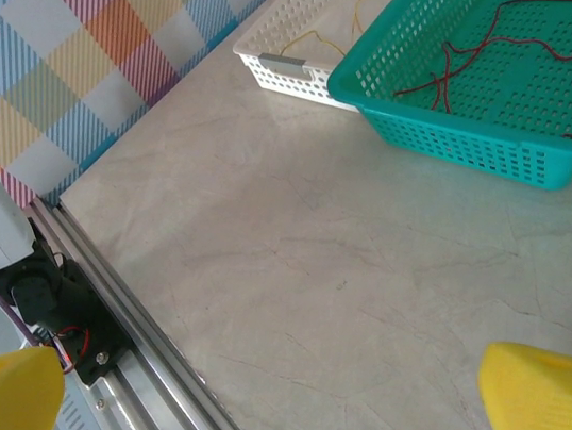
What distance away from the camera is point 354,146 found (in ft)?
1.71

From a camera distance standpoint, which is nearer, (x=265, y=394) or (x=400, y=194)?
(x=265, y=394)

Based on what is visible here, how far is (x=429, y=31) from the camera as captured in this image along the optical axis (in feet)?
1.70

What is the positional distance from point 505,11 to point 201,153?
0.45 m

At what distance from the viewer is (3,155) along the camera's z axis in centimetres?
66.0

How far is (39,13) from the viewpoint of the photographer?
611mm

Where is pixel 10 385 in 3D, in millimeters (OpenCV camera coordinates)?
(-51, 32, 75)

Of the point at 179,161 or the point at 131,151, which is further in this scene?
the point at 131,151

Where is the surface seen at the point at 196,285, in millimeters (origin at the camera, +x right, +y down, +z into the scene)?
(-106, 83, 489)

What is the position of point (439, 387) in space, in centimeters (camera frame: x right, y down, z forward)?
(12.4, 14.0, 34.5)

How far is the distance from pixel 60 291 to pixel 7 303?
52 mm

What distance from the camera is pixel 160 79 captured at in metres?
0.80

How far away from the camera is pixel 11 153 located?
667 mm

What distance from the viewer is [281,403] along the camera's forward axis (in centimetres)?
38.0

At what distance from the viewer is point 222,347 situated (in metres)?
0.43

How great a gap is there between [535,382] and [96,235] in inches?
24.47

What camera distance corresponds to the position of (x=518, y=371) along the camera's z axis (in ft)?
0.27

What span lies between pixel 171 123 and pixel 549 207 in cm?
54.9

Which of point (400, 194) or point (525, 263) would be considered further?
point (400, 194)

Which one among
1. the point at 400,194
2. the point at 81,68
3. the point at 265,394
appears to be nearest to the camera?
the point at 265,394

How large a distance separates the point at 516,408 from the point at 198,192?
1.726 feet

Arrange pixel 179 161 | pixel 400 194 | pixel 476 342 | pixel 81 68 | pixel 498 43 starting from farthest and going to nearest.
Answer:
pixel 81 68 > pixel 179 161 > pixel 498 43 > pixel 400 194 > pixel 476 342

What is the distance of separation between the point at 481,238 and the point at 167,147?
474 millimetres
